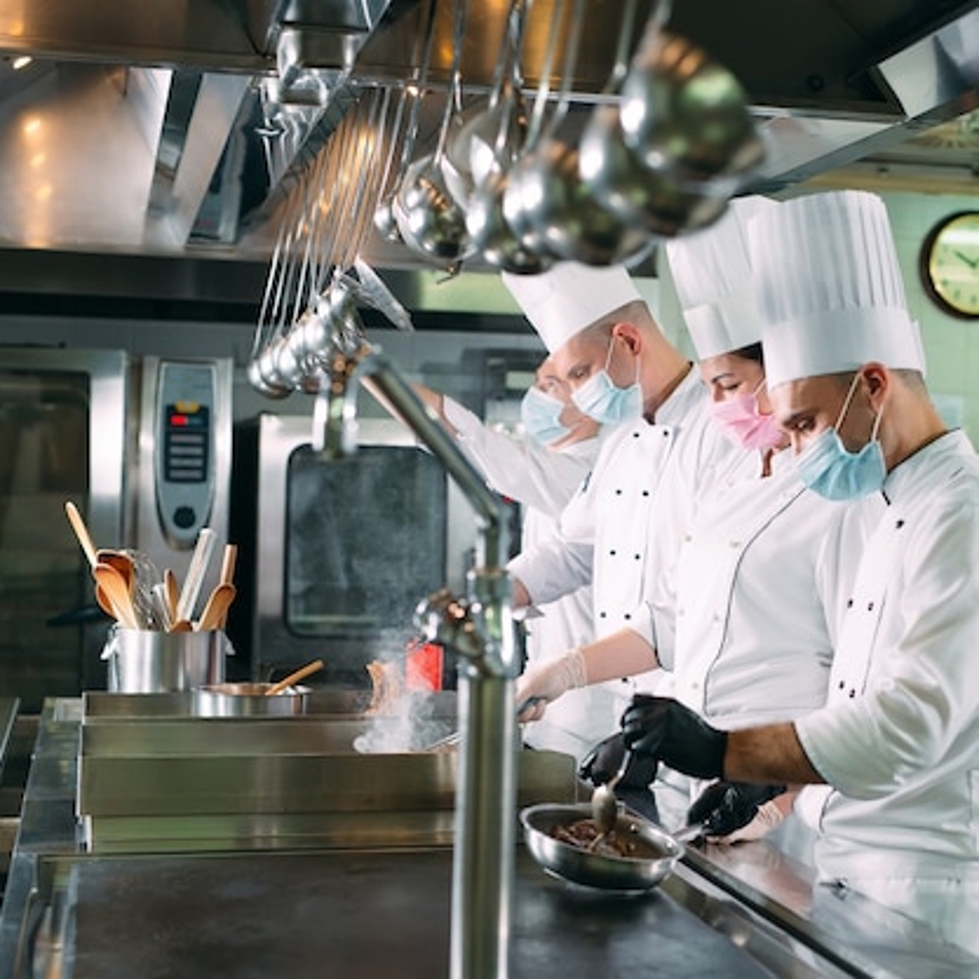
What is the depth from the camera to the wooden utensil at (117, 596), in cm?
305.1
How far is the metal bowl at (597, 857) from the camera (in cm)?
182.1
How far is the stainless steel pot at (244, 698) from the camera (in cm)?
277.0
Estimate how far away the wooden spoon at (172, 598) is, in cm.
316.5
